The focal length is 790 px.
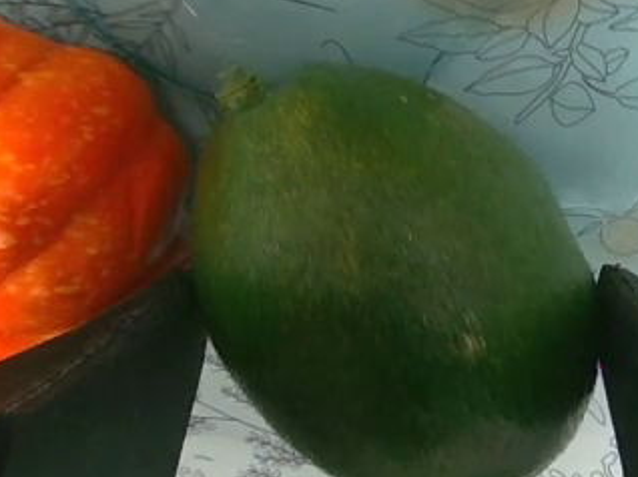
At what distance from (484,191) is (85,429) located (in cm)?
6.9

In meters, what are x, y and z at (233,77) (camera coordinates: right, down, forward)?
(-0.015, -0.030, 0.147)

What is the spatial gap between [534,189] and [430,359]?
3.9 cm

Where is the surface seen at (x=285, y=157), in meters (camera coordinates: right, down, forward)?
(-0.005, -0.013, 0.126)

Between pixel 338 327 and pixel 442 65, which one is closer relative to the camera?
pixel 338 327

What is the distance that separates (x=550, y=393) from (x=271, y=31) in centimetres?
8.6

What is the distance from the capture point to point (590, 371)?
13.4 centimetres

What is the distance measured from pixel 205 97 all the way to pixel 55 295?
54mm

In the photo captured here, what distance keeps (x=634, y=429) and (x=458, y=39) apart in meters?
0.08

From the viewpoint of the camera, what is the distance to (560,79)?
151 mm

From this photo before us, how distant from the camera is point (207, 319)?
13.9 cm

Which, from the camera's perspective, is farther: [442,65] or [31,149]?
[442,65]

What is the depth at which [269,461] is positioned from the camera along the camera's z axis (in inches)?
9.34

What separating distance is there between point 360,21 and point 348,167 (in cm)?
4.1

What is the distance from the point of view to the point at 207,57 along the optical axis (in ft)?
0.53

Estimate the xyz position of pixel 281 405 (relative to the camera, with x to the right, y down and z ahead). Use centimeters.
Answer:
(-0.6, 2.7, 13.0)

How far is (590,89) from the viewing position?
15.1cm

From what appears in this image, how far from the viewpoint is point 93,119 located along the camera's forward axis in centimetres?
13.2

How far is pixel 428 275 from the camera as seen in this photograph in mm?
119

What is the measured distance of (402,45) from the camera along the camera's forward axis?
0.499ft
